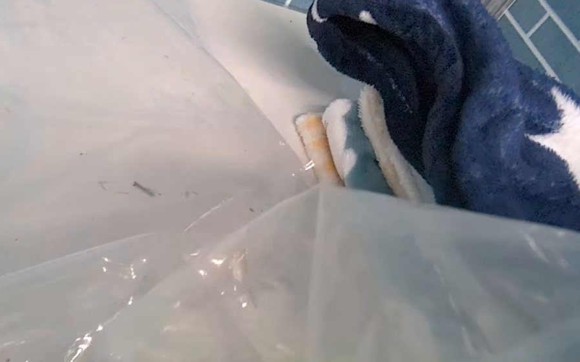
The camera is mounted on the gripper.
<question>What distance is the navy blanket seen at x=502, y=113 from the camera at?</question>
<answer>0.246 m</answer>
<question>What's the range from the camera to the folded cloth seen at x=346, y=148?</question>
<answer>0.339 m</answer>
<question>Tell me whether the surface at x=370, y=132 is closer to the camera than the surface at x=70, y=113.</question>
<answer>no</answer>
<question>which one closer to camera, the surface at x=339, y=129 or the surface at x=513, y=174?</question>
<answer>the surface at x=513, y=174</answer>
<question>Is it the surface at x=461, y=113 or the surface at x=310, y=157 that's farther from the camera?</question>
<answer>the surface at x=310, y=157</answer>
